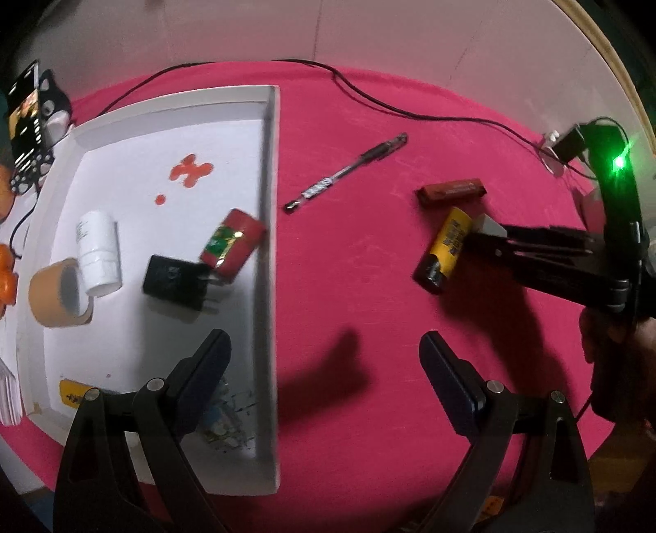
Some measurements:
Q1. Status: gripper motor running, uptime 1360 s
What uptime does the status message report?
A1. 1360 s

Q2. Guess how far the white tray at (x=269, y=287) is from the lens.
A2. Roughly 5.4 inches from the viewpoint.

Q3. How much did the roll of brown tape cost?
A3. The price of the tape cannot be determined from the photo.

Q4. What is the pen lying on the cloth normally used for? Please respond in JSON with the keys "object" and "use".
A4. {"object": "pen", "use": "writing"}

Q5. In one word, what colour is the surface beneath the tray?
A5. Pink

